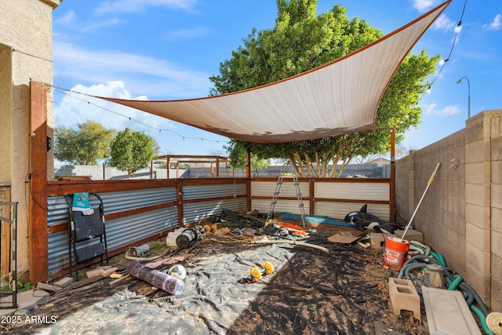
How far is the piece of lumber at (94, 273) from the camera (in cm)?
300.0
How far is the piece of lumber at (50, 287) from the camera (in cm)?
262.5
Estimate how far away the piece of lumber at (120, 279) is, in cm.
292.1
